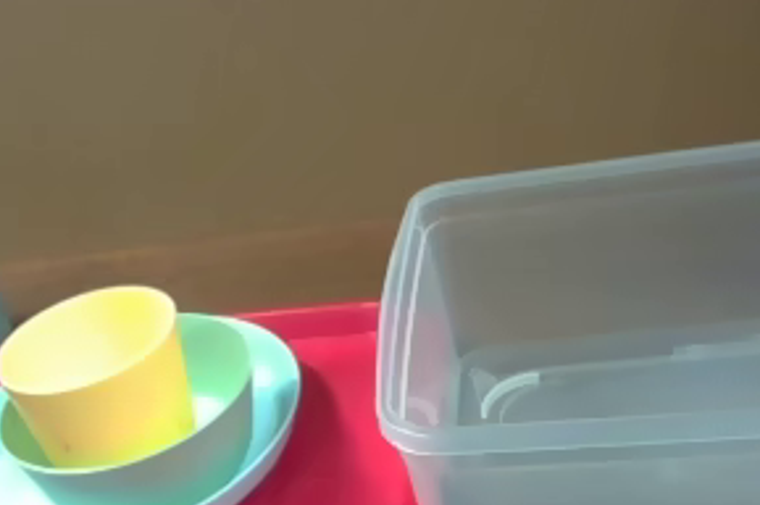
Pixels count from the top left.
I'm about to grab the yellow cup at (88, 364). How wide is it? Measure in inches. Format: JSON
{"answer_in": 2.6}
